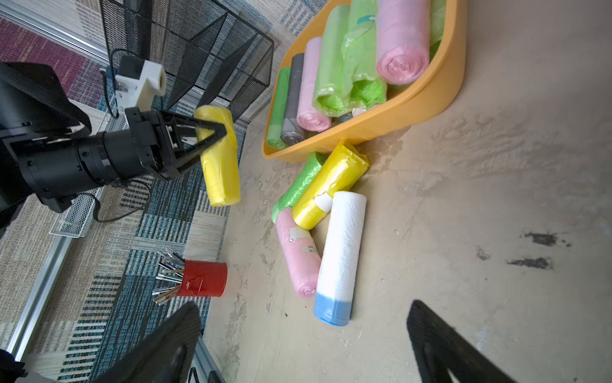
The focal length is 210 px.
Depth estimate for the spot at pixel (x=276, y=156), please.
0.385 m
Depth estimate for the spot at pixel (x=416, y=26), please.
0.193 m
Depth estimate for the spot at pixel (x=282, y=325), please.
0.368 m
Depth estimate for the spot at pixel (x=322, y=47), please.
0.301 m
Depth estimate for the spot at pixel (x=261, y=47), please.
0.551 m
